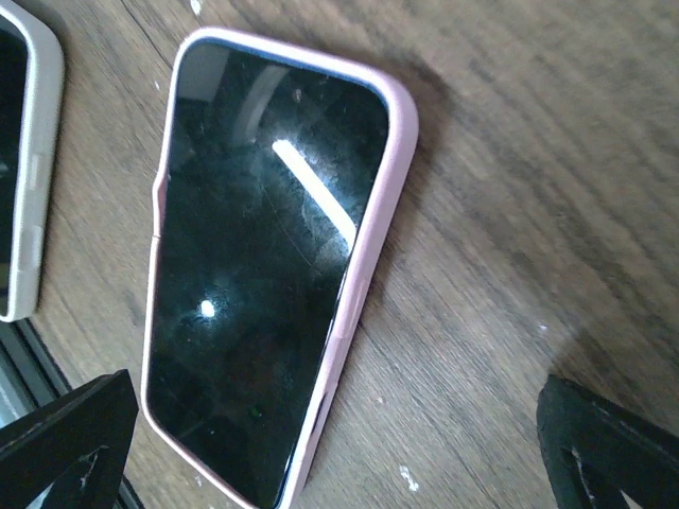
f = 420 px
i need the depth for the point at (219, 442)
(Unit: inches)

About 5.9 in from the camera.

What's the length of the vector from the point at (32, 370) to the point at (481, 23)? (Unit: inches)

They're about 11.1 in apart.

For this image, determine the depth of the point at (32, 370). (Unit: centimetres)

23.7 cm, roughly.

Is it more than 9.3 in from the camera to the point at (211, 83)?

nope

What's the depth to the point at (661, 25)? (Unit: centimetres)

That's 7.5 cm.

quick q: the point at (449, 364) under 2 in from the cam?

nope

